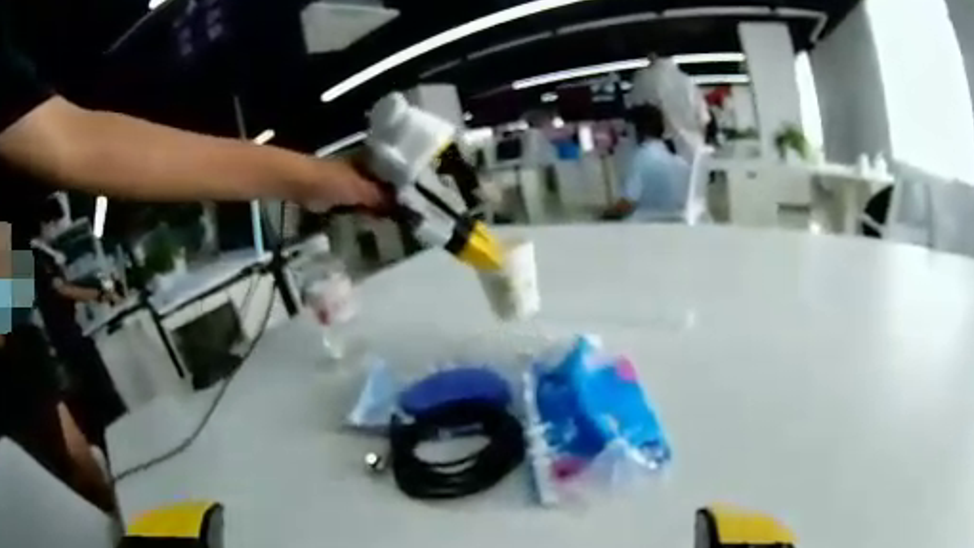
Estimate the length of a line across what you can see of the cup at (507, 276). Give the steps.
Real span ≈ 8.4 cm
Edge pixels: (504, 244), (512, 320)
Span in pixels = √((512 − 504)² + (320 − 244)²) = 76 px
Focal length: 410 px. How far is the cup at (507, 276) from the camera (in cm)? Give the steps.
Distance from the camera = focal length × real span ÷ span in pixels = 410 × 8.4 ÷ 76 = 45.3 cm
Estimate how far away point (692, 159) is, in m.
1.844
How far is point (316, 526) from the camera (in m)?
0.280
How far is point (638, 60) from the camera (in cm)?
401.3
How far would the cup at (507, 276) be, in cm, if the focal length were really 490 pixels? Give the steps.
Distance from the camera = focal length × real span ÷ span in pixels = 490 × 8.4 ÷ 76 = 54.2 cm
